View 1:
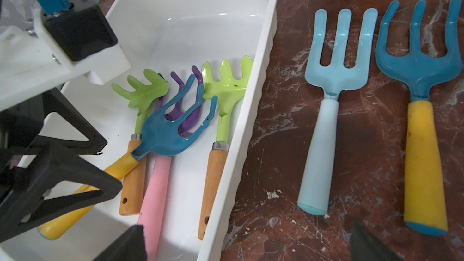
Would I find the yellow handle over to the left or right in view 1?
right
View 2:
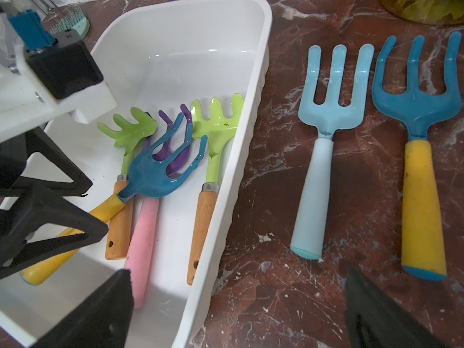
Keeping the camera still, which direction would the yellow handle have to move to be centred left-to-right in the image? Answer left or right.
left
